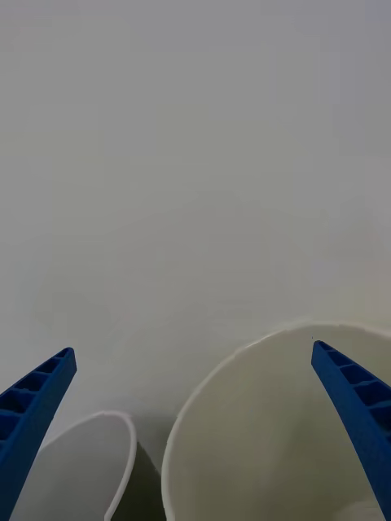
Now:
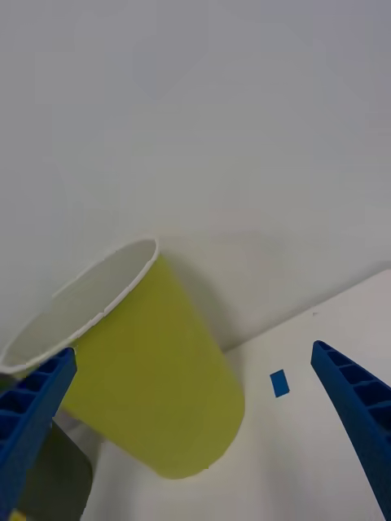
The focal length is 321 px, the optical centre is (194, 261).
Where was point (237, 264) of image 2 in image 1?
out of view
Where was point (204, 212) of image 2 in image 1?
out of view
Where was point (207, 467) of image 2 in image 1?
out of view
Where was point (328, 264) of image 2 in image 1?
out of view
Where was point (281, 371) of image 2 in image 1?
out of view
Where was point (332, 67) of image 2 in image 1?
out of view
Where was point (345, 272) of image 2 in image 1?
out of view
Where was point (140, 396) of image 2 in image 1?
out of view
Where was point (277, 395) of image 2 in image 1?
out of view
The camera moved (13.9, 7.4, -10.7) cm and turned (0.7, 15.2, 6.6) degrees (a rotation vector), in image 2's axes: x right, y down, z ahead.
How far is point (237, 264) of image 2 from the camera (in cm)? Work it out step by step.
In image 1: out of view, so can't triangulate
Depth ≈ 45.3 cm
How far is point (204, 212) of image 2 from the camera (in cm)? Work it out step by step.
In image 1: out of view, so can't triangulate
Depth ≈ 41.9 cm
